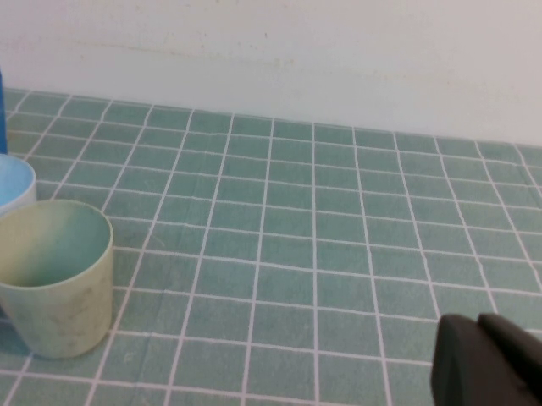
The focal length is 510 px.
* **farther from camera (the spot at (47, 17) vs the spot at (270, 244)):** the spot at (47, 17)
* **the spot at (384, 78) depth (from camera):** 60.7 cm
* **the spot at (403, 355) z distance from camera:** 39.9 cm
* **the spot at (235, 337) camera depth:** 39.5 cm
* **lens-to-spot at (246, 353) distance:** 38.5 cm
* **the spot at (88, 320) depth value:** 34.4 cm
